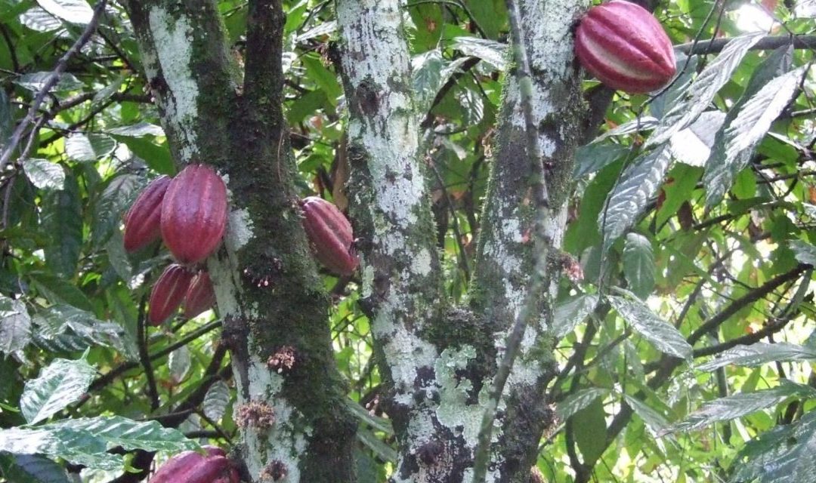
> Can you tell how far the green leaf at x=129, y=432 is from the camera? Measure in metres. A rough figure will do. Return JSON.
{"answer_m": 1.7}
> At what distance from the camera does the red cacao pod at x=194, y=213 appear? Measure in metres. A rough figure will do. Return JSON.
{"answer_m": 2.1}
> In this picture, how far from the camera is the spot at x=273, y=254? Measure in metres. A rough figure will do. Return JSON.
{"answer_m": 2.2}
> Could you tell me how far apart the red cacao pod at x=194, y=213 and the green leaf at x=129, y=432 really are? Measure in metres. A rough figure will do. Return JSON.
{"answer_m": 0.5}
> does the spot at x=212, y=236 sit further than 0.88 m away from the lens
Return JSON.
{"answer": true}
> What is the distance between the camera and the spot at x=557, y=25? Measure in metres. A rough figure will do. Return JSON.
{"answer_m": 2.2}
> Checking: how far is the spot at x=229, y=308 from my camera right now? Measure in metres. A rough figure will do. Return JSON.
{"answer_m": 2.2}
